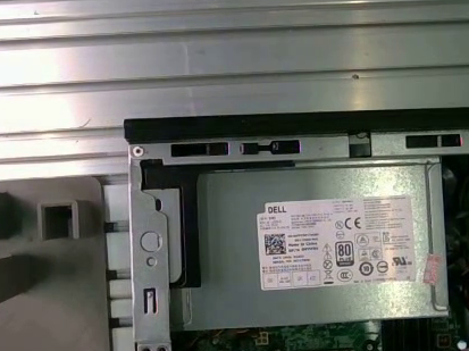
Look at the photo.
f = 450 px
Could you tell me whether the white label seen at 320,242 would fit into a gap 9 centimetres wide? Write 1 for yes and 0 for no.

1

